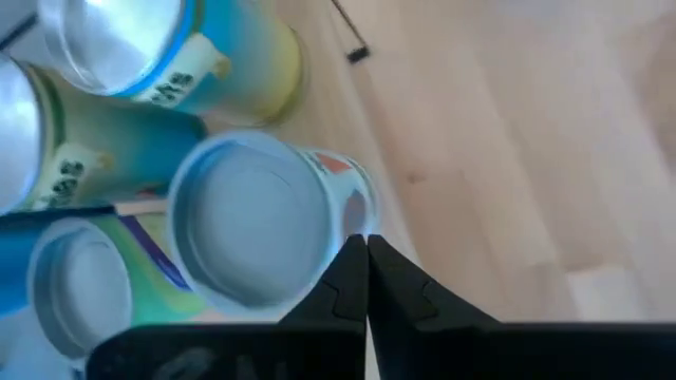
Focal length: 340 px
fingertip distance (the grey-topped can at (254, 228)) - 4 cm
